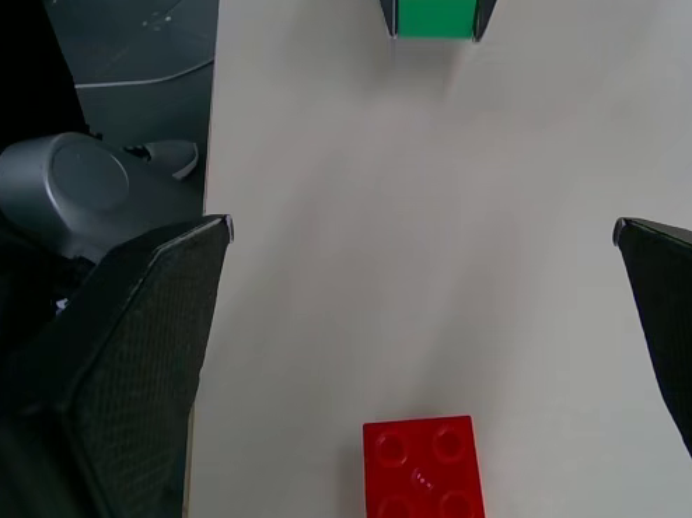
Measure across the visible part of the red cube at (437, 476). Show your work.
Actual span ≈ 3.0 cm
Opposite edges: (364, 481), (477, 474)
Span in pixels = √((477 - 364)² + (481 - 474)²) = 113 px
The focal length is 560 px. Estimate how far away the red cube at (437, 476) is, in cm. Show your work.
Depth = focal length × actual span / span in pixels = 560 × 3.0 / 113 = 14.9 cm
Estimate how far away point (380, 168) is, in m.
0.243
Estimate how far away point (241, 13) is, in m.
0.312
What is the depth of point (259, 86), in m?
0.276
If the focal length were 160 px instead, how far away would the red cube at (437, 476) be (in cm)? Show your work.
Depth = focal length × actual span / span in pixels = 160 × 3.0 / 113 = 4.2 cm
